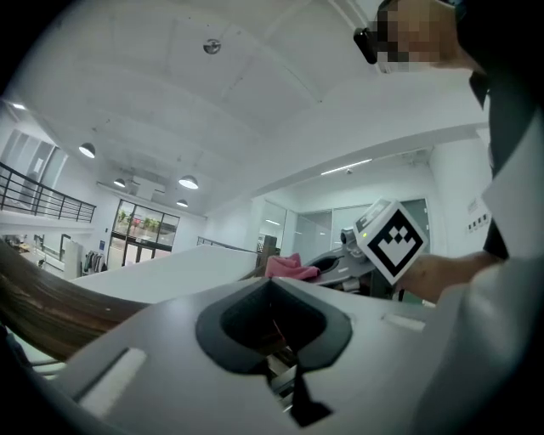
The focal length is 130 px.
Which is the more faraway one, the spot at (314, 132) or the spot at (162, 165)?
Of the spot at (314, 132) and the spot at (162, 165), the more remote from the camera is the spot at (162, 165).

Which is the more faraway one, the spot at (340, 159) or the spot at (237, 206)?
Of the spot at (340, 159) and the spot at (237, 206), the more remote from the camera is the spot at (237, 206).

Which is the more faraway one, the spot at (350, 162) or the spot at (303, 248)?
Of the spot at (350, 162) and the spot at (303, 248), the more remote from the camera is the spot at (303, 248).

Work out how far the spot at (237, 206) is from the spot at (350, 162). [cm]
The distance from the spot at (237, 206) to the spot at (350, 162) is 287 cm.

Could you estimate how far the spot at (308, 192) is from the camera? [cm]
The camera is separated from the spot at (308, 192) by 366 cm.

